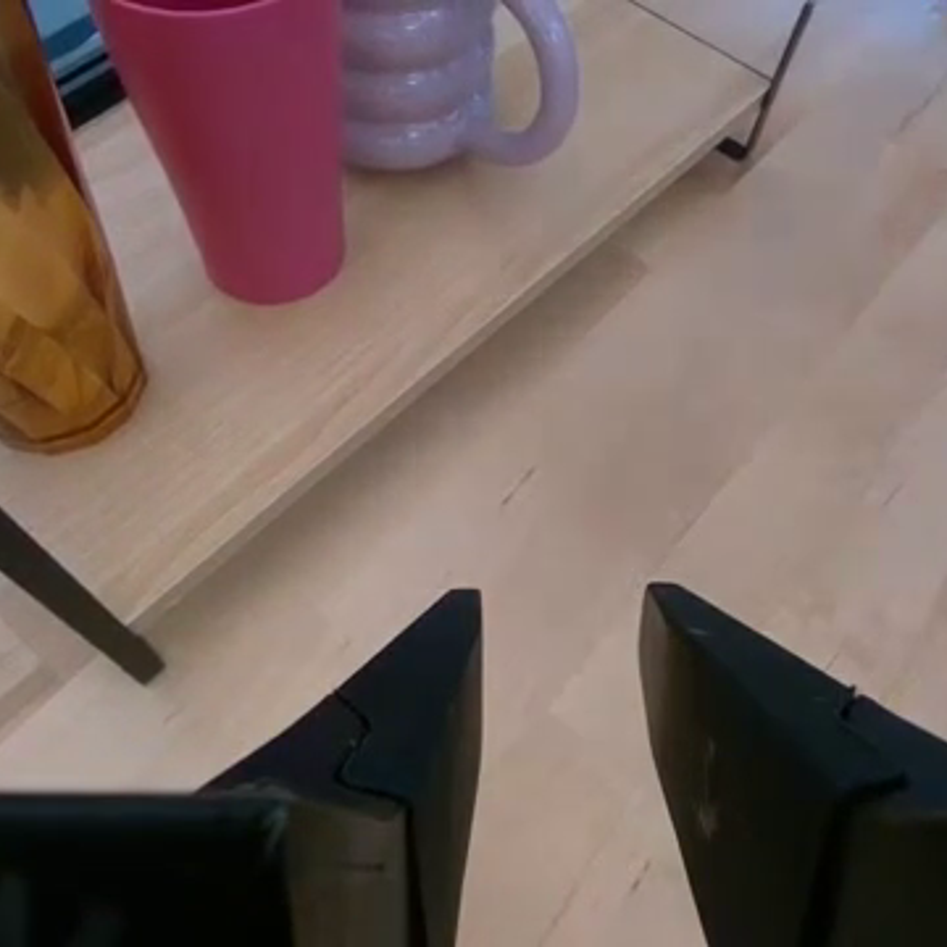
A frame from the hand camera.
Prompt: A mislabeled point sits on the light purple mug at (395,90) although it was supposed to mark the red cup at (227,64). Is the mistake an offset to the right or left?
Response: right

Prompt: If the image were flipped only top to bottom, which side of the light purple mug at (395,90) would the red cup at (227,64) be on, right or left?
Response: left

